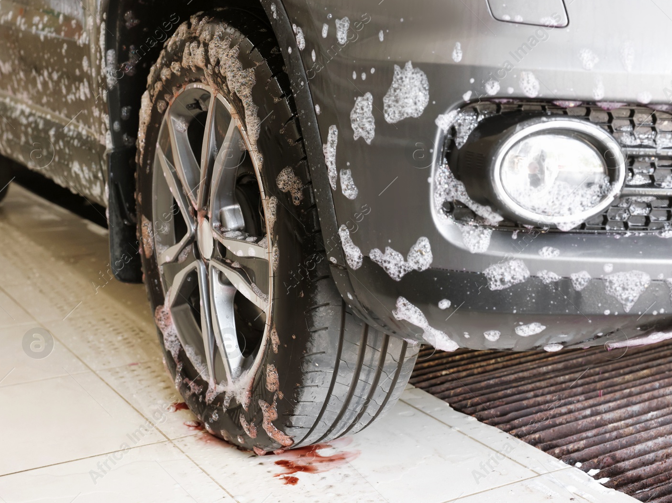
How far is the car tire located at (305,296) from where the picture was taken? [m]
about 1.5 m

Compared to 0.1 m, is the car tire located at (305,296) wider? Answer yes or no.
yes

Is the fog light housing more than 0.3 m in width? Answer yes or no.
no

